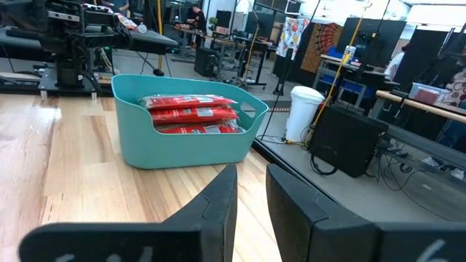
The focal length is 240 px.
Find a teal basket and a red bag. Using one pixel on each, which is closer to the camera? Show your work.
Teal basket: at (154, 150), depth ≈ 37.2 cm
Red bag: at (180, 101), depth ≈ 43.4 cm
Depths: 37.2 < 43.4
Closer to the camera: teal basket
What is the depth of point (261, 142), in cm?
54.9
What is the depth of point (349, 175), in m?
2.334
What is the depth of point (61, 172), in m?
0.348
